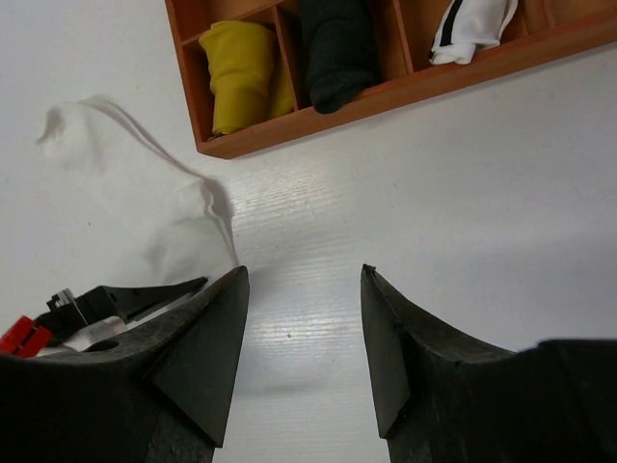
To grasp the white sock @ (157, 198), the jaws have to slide left.
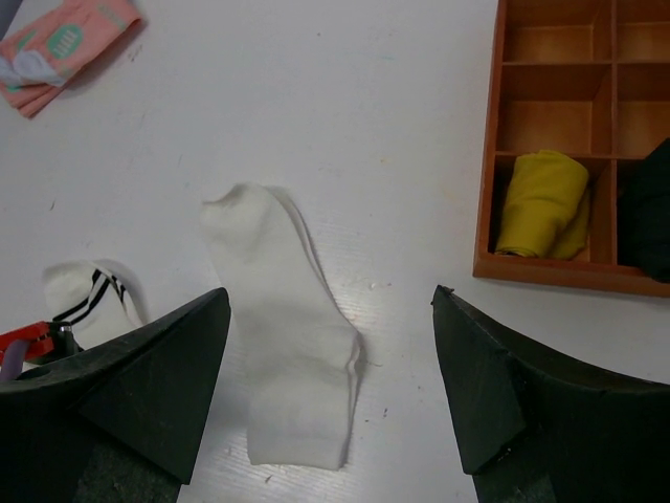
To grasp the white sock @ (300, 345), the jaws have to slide left.
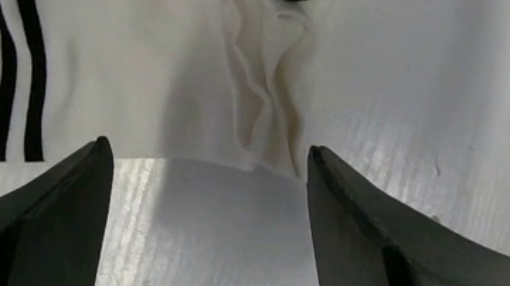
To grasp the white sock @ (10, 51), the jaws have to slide left.
